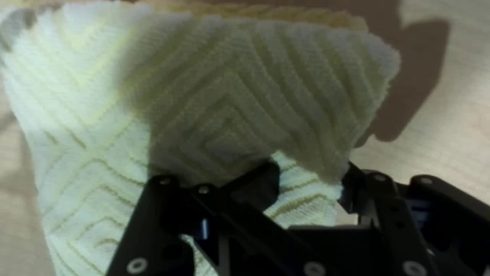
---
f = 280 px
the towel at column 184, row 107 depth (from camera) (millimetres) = 129
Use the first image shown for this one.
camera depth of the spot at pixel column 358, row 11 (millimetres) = 144
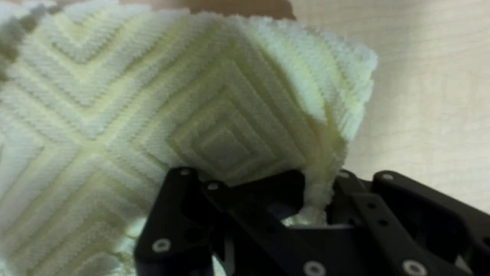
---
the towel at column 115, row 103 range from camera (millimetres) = 128
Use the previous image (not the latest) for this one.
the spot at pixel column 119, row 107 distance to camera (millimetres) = 128
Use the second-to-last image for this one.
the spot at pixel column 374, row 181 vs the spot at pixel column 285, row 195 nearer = spot at pixel column 374, row 181
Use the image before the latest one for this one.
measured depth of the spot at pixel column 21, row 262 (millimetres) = 184
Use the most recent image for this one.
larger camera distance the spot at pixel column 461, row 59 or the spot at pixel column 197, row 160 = spot at pixel column 461, row 59
